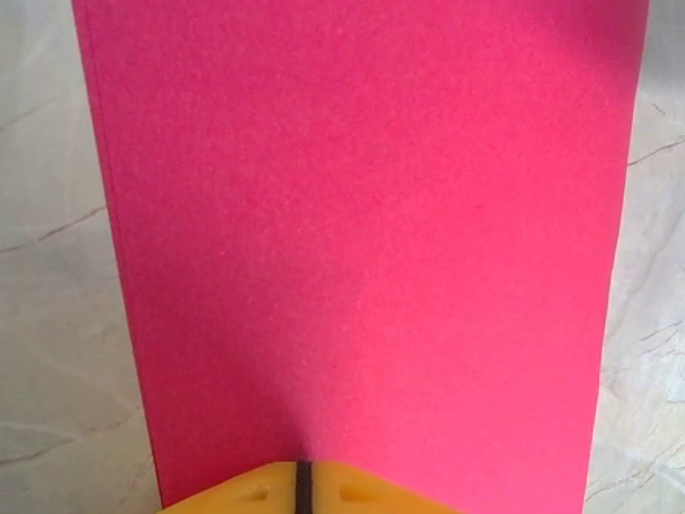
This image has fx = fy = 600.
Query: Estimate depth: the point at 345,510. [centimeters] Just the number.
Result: 7.4
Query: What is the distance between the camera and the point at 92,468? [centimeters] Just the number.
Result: 7.1
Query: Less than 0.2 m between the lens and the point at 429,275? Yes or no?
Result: Yes
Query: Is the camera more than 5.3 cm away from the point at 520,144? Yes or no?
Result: Yes
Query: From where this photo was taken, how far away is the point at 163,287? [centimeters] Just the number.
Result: 7.1
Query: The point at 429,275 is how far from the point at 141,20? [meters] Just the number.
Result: 0.058
